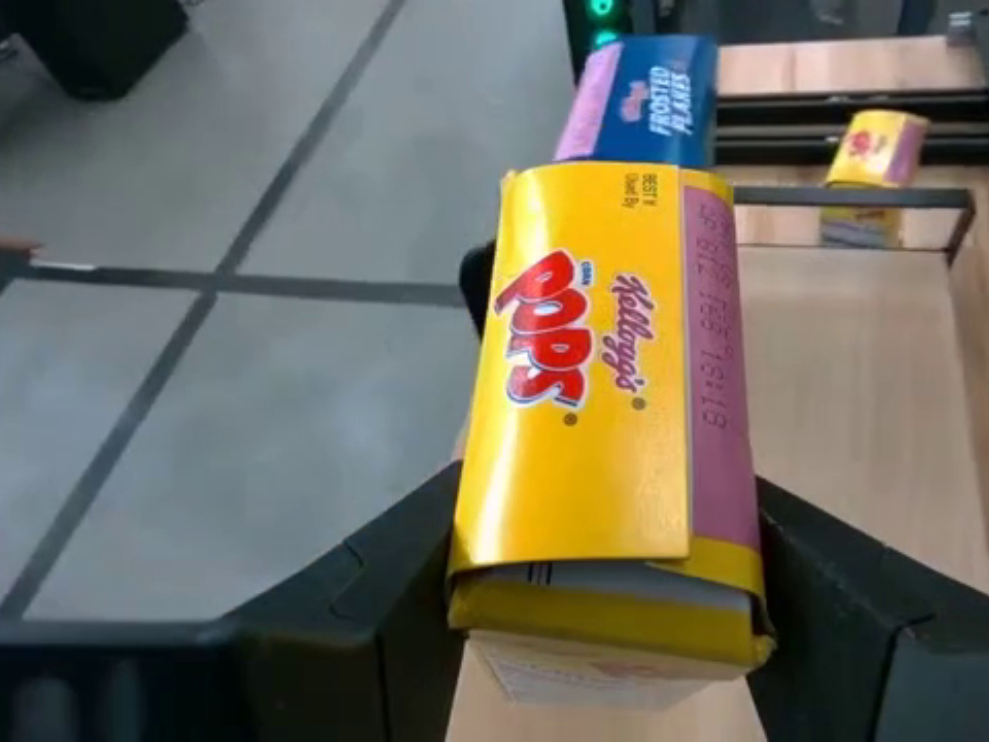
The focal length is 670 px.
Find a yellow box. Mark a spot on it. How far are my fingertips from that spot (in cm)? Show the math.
Where the fingertips would meet: pixel (602, 493), depth: about 11.0 cm
Yellow box: pixel (606, 576), depth: about 7.8 cm
Ahead = object depth - fingertip depth = 7.8 - 11.0 = -3.2 cm
Right of the fingertips: about -0.2 cm
Down from the fingertips: about 0.4 cm
Straight-line distance = sqrt(ahead^2 + right^2 + down^2) = sqrt((-3.2)^2 + (-0.2)^2 + 0.4^2) = 3.2 cm
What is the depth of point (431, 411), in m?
1.544
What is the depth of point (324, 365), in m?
1.684
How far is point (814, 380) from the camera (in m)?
0.268
